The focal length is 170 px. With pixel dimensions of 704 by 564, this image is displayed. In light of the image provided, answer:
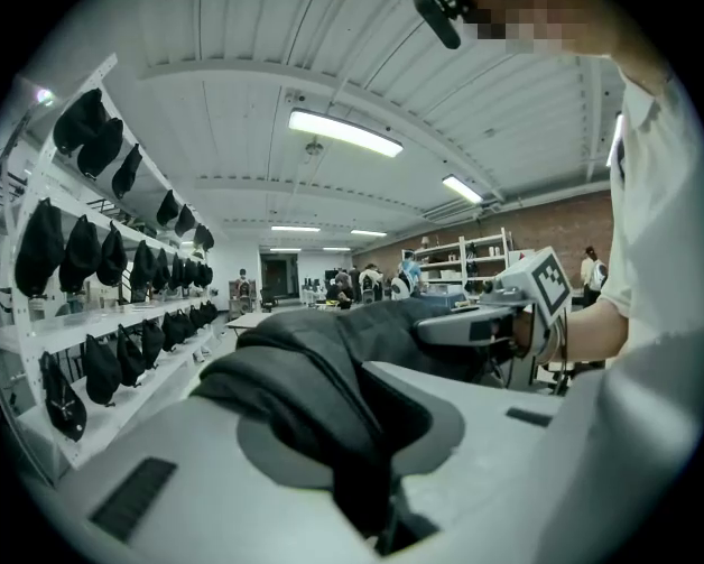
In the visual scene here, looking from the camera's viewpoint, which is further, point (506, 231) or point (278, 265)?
point (278, 265)

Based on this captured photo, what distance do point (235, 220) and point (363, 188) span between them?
3.361 meters

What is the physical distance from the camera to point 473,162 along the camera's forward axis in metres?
1.965

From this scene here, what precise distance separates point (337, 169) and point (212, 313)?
2.629 m

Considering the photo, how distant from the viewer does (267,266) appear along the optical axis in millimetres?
5110

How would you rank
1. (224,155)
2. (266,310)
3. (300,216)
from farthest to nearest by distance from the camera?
(266,310), (300,216), (224,155)

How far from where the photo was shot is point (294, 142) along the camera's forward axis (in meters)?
1.700

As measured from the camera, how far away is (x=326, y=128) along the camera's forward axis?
1201 mm

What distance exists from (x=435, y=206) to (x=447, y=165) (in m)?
1.771

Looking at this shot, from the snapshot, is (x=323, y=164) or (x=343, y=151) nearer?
(x=343, y=151)

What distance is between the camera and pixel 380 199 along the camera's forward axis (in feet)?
11.386

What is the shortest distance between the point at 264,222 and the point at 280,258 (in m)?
1.423

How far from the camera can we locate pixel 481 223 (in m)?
3.345

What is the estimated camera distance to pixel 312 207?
12.122 ft

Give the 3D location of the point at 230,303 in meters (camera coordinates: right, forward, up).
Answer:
(-3.546, 4.298, -0.630)

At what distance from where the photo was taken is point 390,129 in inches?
61.69

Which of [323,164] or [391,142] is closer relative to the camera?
[391,142]

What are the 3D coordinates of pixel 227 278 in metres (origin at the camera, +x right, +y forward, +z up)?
(-3.663, 4.301, 0.093)

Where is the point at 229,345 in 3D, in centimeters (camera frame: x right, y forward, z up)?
(-231.3, 267.5, -121.5)

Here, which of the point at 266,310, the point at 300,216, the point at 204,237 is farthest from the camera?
the point at 266,310

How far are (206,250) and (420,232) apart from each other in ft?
15.397

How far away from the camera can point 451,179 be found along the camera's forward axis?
2050mm

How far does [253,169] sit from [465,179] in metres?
3.661
